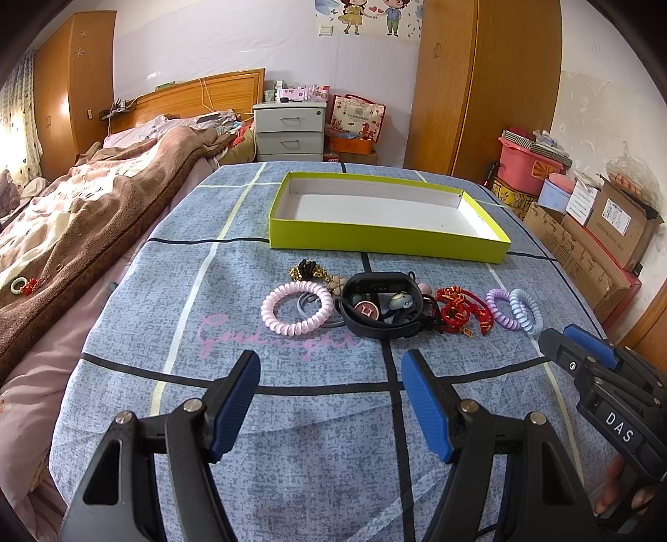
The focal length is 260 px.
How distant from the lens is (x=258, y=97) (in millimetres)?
1314

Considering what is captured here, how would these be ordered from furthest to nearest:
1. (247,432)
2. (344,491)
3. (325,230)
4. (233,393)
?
(325,230)
(247,432)
(344,491)
(233,393)

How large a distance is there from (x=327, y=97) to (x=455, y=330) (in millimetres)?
1672

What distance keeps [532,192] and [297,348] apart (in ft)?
4.09

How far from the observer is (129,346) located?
0.500ft

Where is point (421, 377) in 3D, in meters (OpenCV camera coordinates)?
(0.036, 0.036, 0.092)

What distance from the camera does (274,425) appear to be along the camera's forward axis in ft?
0.42

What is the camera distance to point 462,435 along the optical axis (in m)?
0.06

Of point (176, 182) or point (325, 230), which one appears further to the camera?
point (176, 182)

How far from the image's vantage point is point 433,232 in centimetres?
23.6

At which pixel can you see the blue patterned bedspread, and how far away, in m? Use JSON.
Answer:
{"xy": [317, 449], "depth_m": 0.121}

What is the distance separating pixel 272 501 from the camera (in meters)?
0.10

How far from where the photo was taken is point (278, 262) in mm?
240

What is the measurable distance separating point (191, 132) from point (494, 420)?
113.7 centimetres

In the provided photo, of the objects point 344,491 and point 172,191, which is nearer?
point 344,491

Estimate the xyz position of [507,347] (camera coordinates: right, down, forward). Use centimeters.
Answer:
(15.3, 5.2, 17.8)

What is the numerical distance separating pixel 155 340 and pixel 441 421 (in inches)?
7.64

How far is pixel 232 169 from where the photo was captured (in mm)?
434
